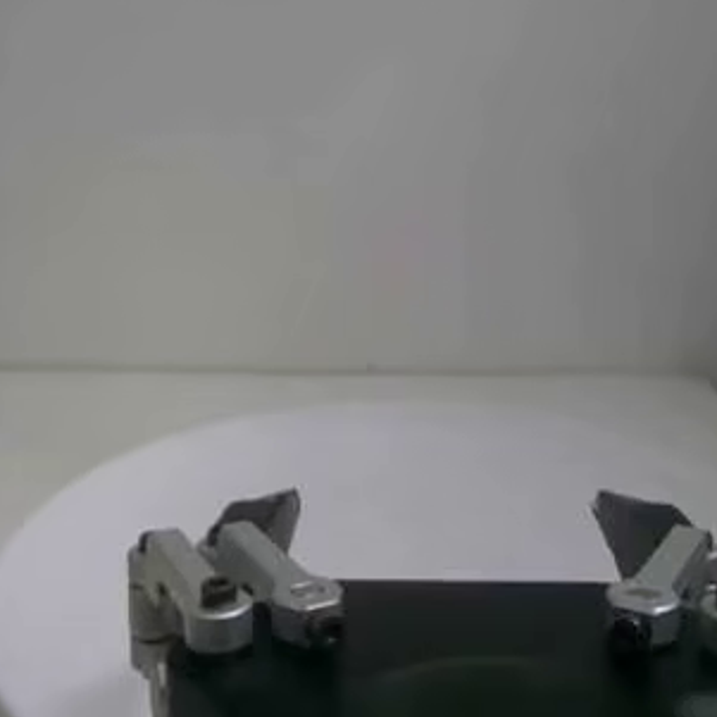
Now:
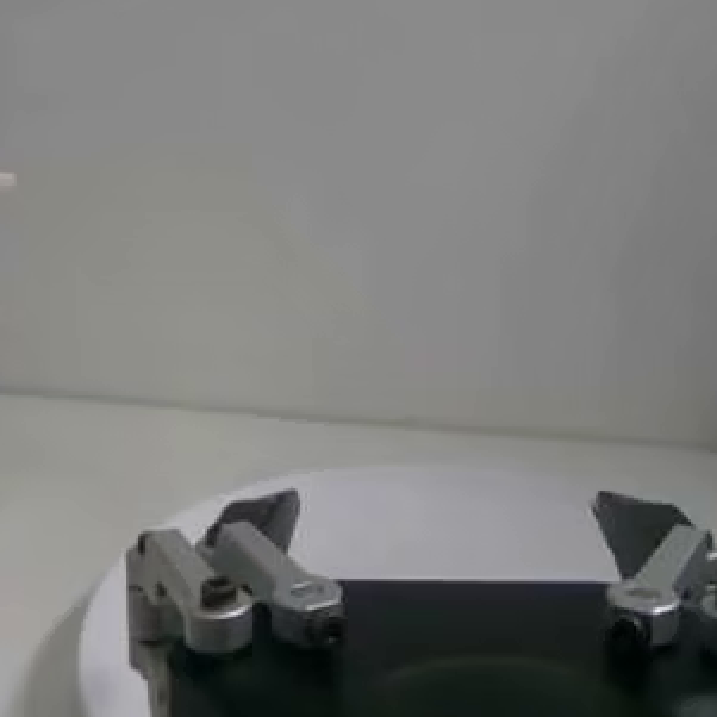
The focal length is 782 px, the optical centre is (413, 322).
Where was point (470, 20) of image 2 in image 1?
out of view
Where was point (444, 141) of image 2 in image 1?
[381, 75]
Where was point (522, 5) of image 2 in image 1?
out of view
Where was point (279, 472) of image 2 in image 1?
[233, 422]
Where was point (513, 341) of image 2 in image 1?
[469, 276]
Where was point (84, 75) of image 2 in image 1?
[6, 34]
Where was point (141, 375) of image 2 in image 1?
[97, 339]
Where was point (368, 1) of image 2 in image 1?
out of view
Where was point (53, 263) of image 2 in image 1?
out of view
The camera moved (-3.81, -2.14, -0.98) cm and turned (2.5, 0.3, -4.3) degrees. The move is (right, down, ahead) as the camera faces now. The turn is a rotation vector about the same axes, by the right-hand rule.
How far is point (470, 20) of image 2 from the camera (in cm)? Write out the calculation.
In image 1: out of view, so can't triangulate
Estimated depth ~ 59.1 cm
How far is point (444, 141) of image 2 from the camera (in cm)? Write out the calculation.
In image 1: (381, 75)
Lens distortion: small
With the camera's turn undone = (381, 75) rotated by (-2.5, -0.3, 4.3) degrees = (394, 110)
Shift in x = 394 - 444 = -50 px
Pixels from centre = 394 - 413 = -19 px
Depth = (focal length * move right - pixels from centre * move ahead) / shift = (782 * (-3.81) - (-19) * (-0.98)) / (-50) = (-2979.42 - 18.62) / (-50) = -2998.04 / (-50) = 60.0 cm
